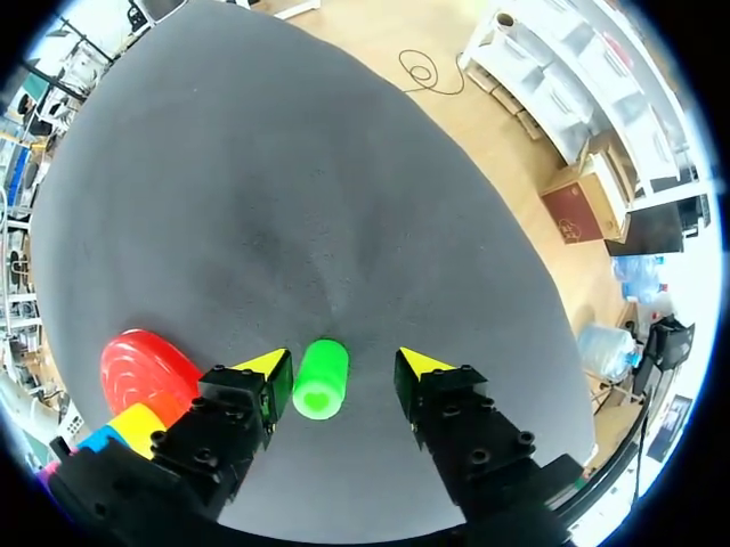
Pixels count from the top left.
1. Estimate the distance between the camera and the spot at pixel (486, 166).
It's roughly 34.6in from the lens.
2. Estimate the distance between the camera and the small bright green plastic cylinder near (319, 378).
It's roughly 4.1in from the lens.
3. Estimate the distance between the camera and the spot at pixel (472, 125).
It's roughly 34.6in from the lens.
4. Estimate the distance between the camera and the spot at pixel (316, 353).
It's roughly 5.0in from the lens.
